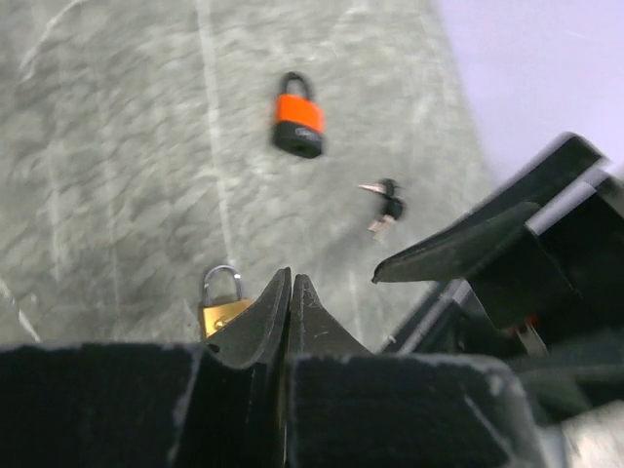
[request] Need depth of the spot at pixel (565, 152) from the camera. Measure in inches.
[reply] Close to 7.4 inches.
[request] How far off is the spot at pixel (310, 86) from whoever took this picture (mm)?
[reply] 339 millimetres.
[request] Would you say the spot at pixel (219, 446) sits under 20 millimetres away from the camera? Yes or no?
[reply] no
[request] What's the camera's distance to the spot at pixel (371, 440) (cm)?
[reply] I'd estimate 3.0 centimetres.
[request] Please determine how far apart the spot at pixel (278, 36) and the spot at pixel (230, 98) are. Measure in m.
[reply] Somewhere around 0.088 metres.
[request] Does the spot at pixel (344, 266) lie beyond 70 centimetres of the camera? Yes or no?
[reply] no
